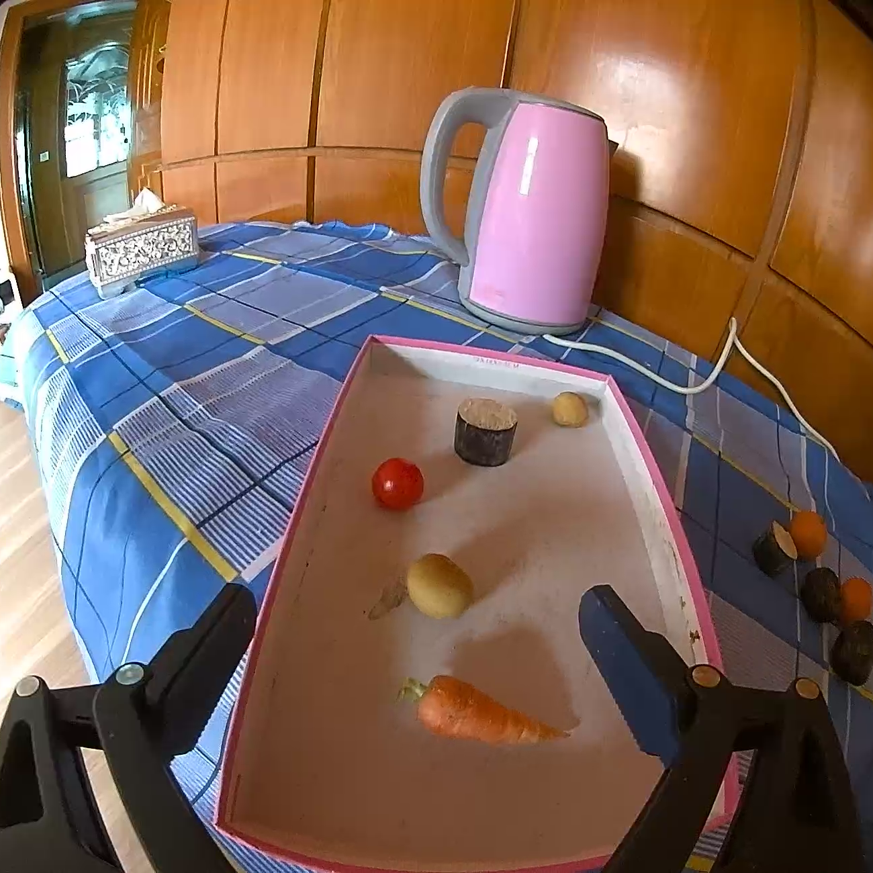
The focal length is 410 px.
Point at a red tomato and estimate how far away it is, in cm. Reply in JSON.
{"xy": [399, 480], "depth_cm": 19.5}
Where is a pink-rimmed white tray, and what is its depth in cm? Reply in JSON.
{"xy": [336, 777], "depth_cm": 11.4}
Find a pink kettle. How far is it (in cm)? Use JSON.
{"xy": [529, 250], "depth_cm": 32.6}
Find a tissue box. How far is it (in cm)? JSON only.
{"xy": [126, 250], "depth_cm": 39.2}
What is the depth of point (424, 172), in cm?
30.0
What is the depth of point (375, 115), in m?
0.487
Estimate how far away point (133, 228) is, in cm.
38.3
